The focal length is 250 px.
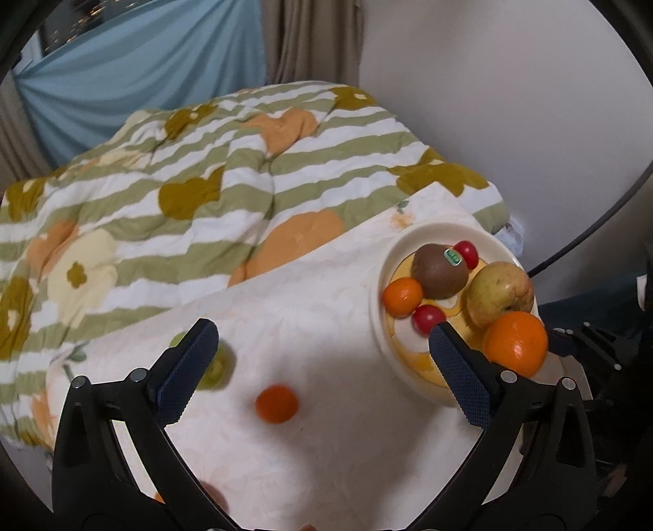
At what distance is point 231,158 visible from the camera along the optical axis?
55.4 cm

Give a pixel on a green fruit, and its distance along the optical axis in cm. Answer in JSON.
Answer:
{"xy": [218, 365], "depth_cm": 17.7}

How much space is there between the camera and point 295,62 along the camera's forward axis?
0.961 metres

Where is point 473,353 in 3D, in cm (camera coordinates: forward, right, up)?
(7.7, 5.6, -3.9)

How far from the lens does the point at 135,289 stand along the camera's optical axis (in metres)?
0.403

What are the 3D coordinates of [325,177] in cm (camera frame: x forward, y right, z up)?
(61.0, 0.1, 18.3)

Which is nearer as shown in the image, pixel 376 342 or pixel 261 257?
pixel 376 342

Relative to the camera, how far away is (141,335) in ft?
0.689

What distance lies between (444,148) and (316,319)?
2.814 ft

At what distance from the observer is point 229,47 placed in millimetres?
864

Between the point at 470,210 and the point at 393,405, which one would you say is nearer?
the point at 393,405

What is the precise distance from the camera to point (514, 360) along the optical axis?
0.399ft

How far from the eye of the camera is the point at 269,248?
1.507ft

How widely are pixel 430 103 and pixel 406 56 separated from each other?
0.731 feet

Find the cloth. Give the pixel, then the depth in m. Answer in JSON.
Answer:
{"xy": [309, 449], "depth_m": 0.164}

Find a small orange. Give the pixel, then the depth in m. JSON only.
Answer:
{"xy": [276, 403], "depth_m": 0.162}

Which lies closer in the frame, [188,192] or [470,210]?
[470,210]

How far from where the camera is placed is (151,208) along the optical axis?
0.485m

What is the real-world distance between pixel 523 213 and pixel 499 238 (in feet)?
0.402

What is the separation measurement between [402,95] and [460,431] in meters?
1.092
